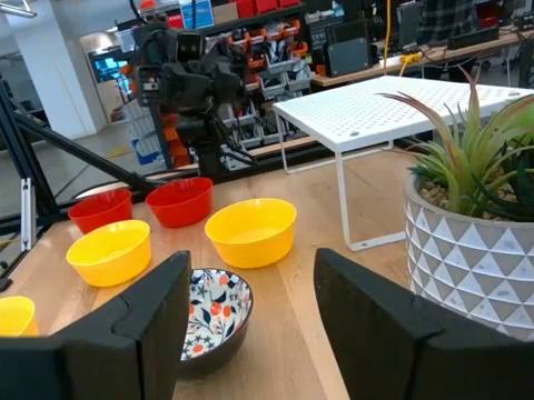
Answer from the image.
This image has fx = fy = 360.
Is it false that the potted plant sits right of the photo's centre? no
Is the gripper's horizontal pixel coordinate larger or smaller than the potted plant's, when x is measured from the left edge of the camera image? smaller
